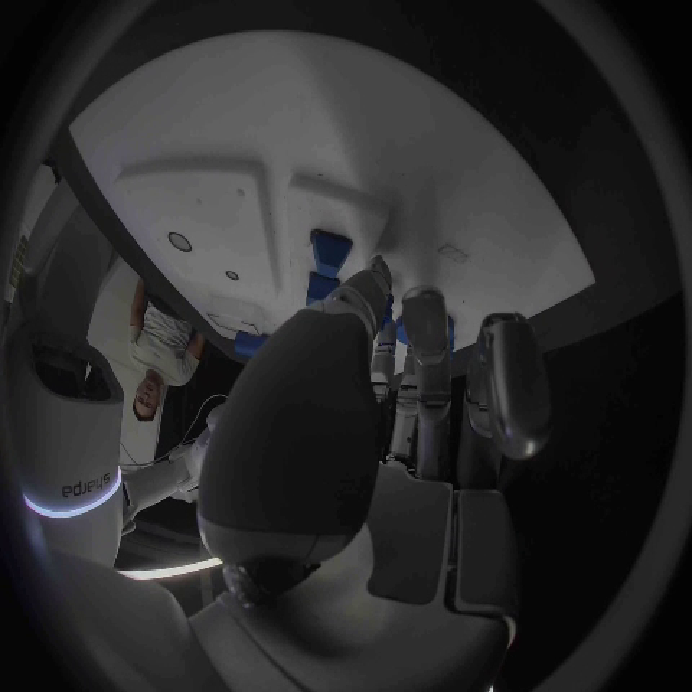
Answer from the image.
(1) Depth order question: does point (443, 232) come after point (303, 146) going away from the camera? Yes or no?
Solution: yes
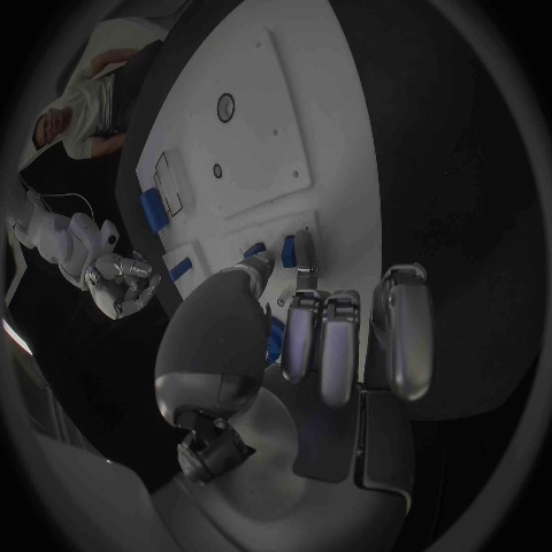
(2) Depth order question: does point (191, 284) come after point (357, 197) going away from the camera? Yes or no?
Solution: yes
